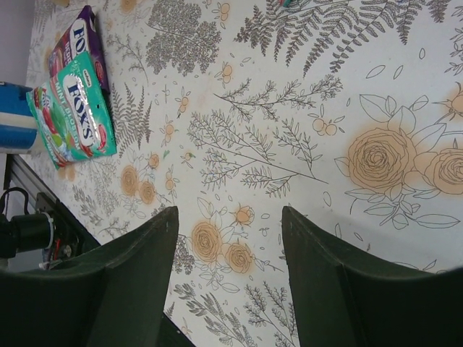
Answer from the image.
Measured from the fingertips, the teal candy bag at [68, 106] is 358 mm away.
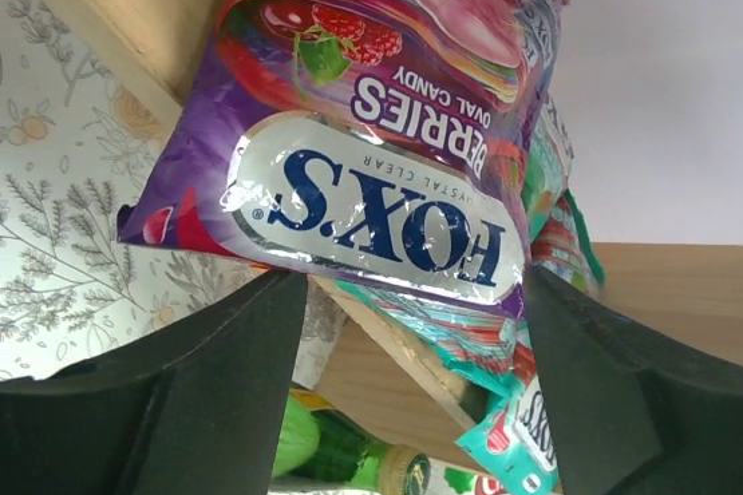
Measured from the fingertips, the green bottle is 188 mm away.
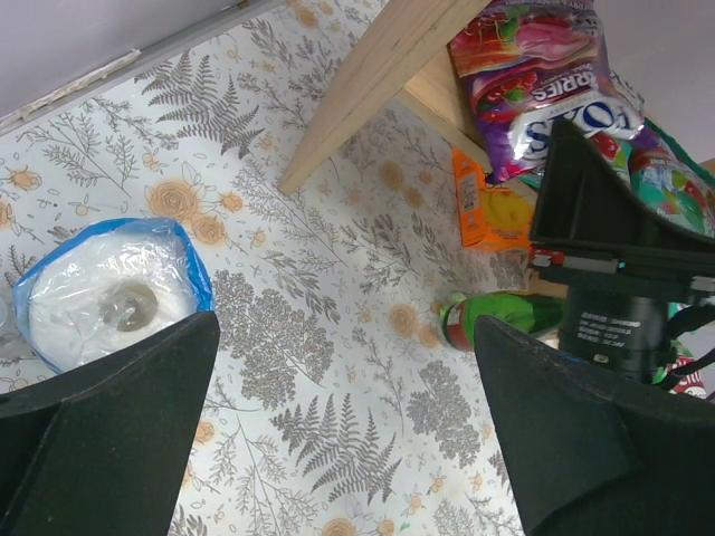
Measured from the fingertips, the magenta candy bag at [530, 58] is 260 mm away.
